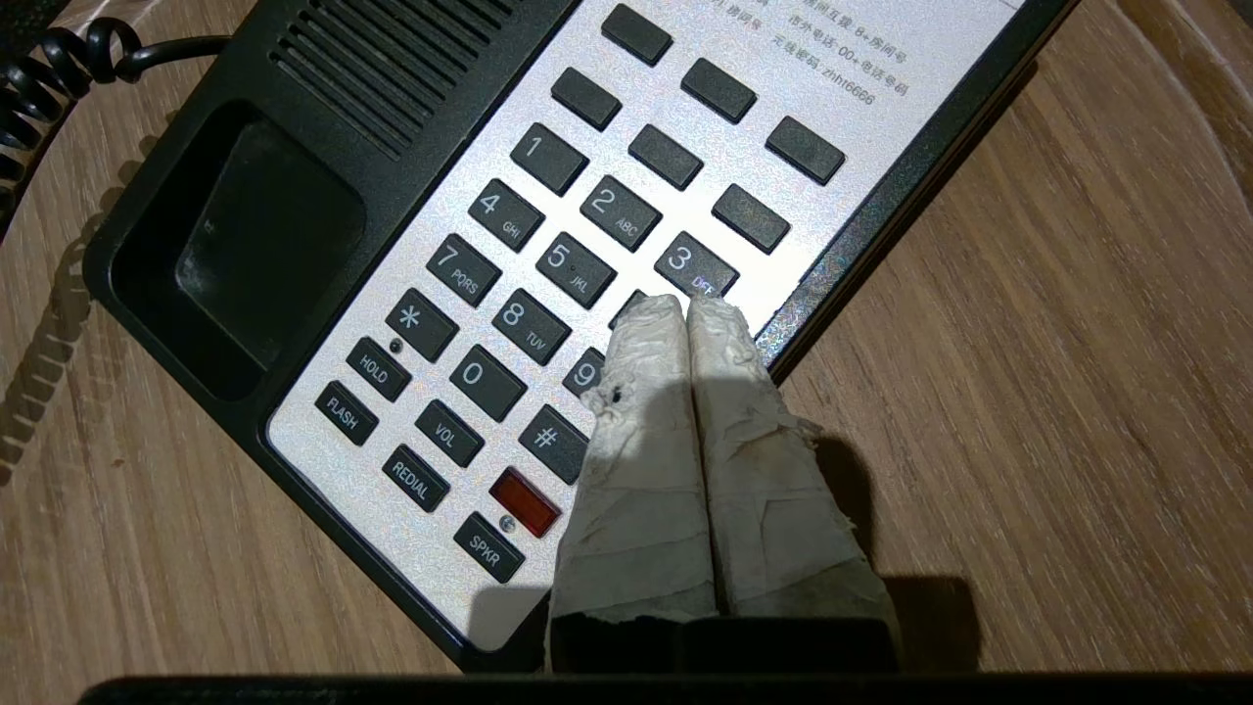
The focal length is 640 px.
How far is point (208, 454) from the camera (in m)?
0.180
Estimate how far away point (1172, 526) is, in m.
0.150
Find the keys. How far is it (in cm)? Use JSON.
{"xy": [578, 268], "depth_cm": 13.0}
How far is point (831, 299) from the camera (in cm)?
12.4
